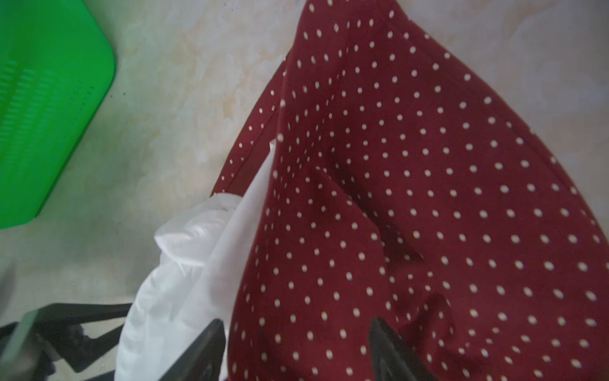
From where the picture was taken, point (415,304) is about 5.6 inches away.
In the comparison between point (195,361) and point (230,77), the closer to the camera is point (195,361).
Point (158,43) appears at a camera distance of 8.5 inches.
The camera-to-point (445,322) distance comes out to 5.3 inches.
